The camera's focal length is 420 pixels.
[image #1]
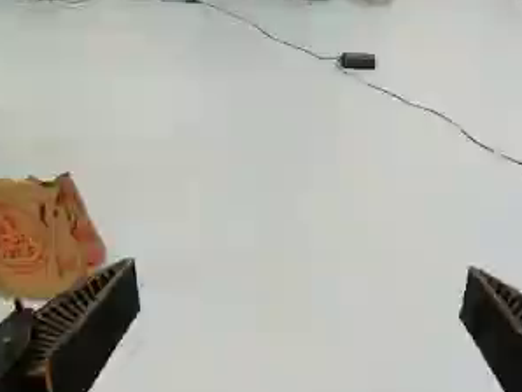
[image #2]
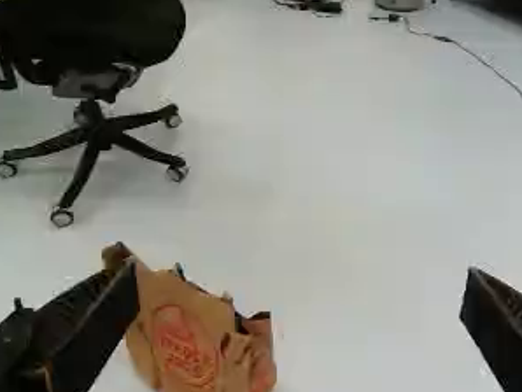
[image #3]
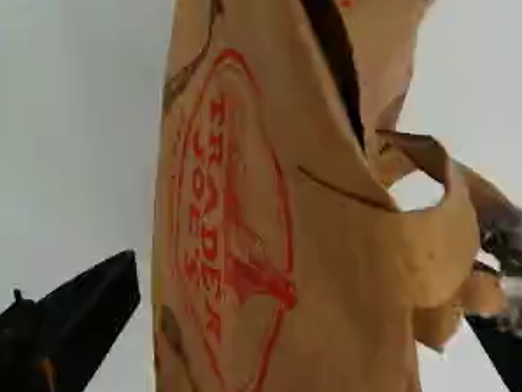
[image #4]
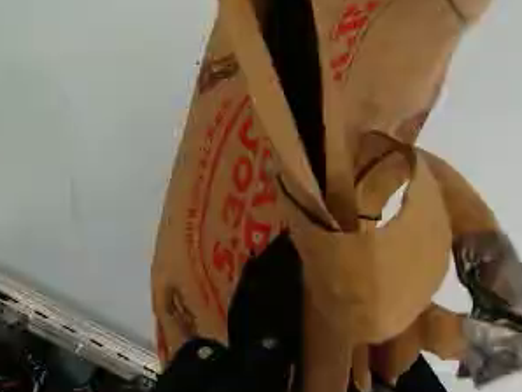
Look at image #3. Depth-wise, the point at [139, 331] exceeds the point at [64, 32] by 0.10 meters.
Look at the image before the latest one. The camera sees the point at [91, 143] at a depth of 0.40 meters.
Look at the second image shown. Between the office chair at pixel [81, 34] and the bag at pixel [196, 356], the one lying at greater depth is the office chair.
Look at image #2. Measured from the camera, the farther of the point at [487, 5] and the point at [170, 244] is the point at [487, 5].
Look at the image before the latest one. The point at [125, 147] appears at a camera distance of 0.40 meters.
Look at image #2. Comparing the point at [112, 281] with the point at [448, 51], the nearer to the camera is the point at [112, 281].
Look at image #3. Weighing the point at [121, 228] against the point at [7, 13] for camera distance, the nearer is the point at [7, 13].
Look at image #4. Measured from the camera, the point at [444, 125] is 0.83 meters away.
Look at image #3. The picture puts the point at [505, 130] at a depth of 0.38 meters.
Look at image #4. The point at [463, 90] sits 0.83 meters from the camera.
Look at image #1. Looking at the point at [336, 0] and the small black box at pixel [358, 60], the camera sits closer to the small black box at pixel [358, 60].
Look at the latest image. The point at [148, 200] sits 0.79 meters from the camera.
